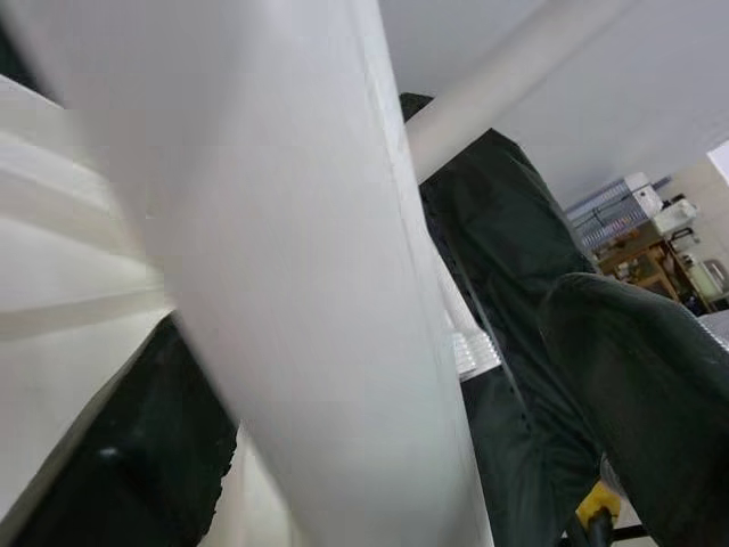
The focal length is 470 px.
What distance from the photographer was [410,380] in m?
0.066

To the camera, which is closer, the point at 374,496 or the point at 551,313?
the point at 374,496

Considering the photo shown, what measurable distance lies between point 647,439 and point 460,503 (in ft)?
0.093

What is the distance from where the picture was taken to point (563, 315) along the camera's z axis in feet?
0.282

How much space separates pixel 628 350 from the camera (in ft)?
0.230

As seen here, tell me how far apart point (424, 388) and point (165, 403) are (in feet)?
0.120

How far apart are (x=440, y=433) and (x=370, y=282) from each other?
0.027m

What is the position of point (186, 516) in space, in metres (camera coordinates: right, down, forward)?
(-0.026, 0.035, 0.065)

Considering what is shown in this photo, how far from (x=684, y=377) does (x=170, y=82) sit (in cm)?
7.6

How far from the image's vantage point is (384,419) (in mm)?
64

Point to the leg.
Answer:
(285, 285)

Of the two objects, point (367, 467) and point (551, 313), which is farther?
point (551, 313)

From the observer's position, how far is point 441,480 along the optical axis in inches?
2.61

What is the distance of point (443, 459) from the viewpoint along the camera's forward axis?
6.8 cm

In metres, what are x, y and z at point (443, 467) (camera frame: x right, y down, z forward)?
(0.011, 0.028, 0.067)

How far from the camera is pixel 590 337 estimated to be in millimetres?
78

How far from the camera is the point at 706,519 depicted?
0.058 m
